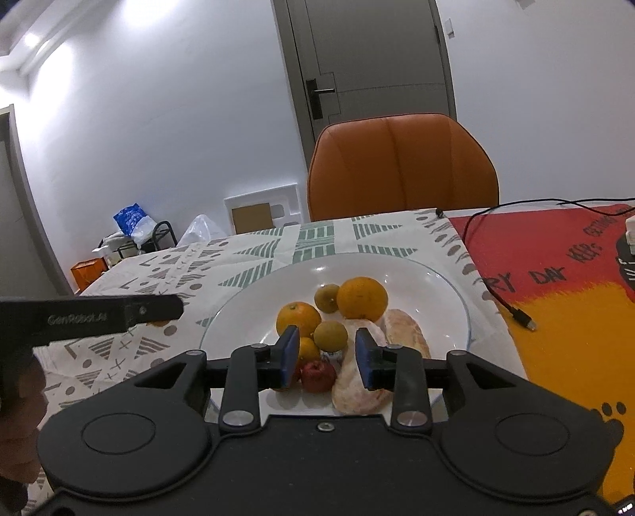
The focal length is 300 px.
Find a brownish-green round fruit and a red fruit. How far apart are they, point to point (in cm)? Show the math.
Brownish-green round fruit: pixel (329, 335), depth ≈ 21.9 cm
Red fruit: pixel (318, 375), depth ≈ 19.6 cm
Difference across the image ≈ 2.4 cm
Depth difference = 21.9 - 19.6 = 2.3 cm
Distance = √(difference across the image² + depth difference²) = √(2.4² + 2.3²) = 3.3 cm
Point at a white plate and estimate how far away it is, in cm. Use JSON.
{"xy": [417, 289], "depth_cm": 24.7}
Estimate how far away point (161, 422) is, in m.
0.049
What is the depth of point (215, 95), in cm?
145.2
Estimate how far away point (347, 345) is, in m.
0.223
